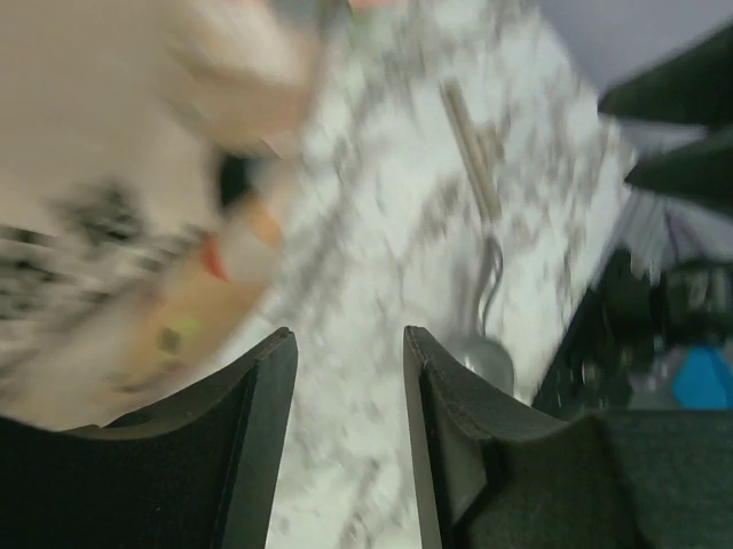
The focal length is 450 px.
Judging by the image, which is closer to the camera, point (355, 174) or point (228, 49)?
point (228, 49)

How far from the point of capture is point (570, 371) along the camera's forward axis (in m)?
0.487

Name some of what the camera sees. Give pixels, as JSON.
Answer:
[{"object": "bag", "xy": [115, 206]}]

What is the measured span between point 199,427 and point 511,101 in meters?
0.542

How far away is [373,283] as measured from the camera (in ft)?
1.265

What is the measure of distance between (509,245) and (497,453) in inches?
17.93

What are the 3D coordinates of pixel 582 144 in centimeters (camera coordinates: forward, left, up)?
(57.8, -27.4, 17.6)

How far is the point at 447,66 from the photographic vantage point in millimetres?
476

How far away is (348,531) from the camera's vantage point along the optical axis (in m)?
0.337

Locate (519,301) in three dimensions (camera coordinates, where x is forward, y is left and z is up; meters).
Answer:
(0.470, -0.156, -0.022)

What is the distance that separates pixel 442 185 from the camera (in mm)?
443

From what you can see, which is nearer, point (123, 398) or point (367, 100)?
point (123, 398)

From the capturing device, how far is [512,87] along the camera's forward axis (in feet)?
1.725

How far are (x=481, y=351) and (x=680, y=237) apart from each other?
46.0 cm

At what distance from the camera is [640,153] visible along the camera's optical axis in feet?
2.066

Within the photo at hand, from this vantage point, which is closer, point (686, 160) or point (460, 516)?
point (460, 516)

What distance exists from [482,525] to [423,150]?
0.413 meters

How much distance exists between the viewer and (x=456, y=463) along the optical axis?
64 mm
